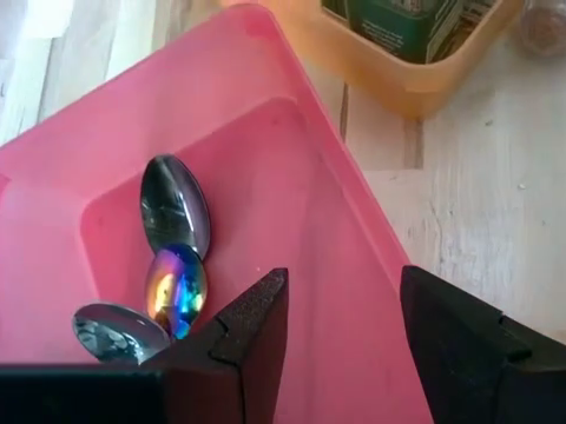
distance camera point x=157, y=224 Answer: 8.6 in
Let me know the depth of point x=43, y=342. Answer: 8.0 in
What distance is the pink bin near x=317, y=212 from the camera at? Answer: 8.5 in
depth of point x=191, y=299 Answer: 8.3 in
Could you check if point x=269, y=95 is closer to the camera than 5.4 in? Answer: Nope
